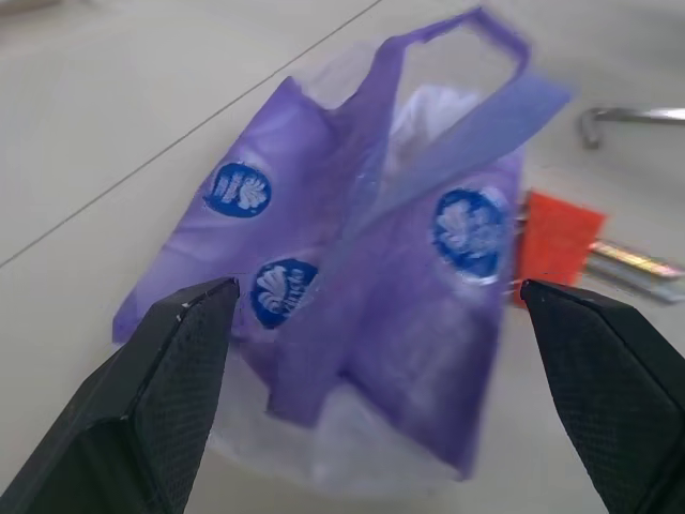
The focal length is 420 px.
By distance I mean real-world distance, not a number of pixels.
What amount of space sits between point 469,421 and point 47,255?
0.483 ft

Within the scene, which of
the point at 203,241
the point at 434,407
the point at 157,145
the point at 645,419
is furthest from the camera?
the point at 157,145

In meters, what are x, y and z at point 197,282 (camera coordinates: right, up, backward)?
(-0.042, -0.006, -0.122)

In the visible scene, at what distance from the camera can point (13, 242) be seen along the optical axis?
5.93 inches

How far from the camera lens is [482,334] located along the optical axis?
3.95 inches

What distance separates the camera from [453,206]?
4.53 inches

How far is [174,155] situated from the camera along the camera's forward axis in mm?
178

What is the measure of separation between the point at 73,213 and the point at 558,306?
0.166 metres

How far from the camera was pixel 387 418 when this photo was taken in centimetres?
9.3

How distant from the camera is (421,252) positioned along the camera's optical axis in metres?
0.108

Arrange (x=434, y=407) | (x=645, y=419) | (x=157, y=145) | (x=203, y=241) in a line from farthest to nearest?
(x=157, y=145), (x=203, y=241), (x=434, y=407), (x=645, y=419)

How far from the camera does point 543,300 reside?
0.092 m

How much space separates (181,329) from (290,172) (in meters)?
0.079

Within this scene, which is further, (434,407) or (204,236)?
(204,236)

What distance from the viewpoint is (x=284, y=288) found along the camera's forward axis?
0.113 m

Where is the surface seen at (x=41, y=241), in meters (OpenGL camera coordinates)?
(-0.109, 0.007, -0.151)

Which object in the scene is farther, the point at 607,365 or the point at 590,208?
the point at 590,208

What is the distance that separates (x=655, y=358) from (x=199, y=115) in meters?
0.191

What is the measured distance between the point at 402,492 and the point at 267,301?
5.6 cm

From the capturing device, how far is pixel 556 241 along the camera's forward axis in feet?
0.478

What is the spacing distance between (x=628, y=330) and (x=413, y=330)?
43mm

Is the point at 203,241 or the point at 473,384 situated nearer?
the point at 473,384

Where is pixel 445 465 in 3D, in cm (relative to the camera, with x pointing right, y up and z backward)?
(2.3, -4.5, -9.3)
